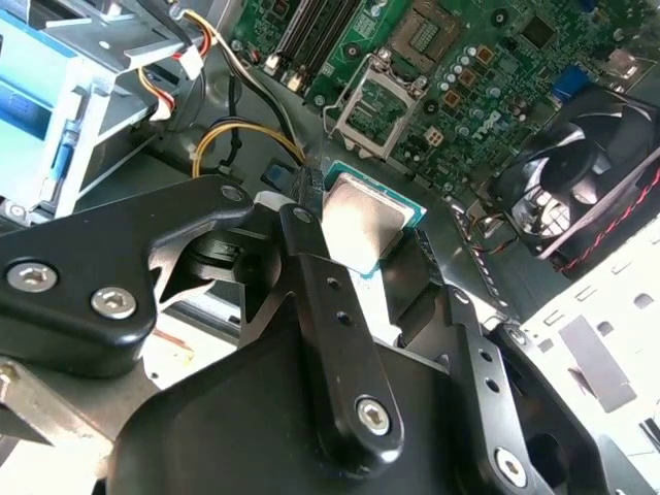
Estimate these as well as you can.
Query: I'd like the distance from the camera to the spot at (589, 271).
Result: 21.4 cm
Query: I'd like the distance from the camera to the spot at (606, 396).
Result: 32.4 cm
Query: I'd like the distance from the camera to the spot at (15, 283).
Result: 6.2 cm
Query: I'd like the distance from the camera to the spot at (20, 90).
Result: 16.9 cm
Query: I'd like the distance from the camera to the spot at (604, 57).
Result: 28.2 cm
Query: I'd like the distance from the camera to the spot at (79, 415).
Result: 6.1 cm
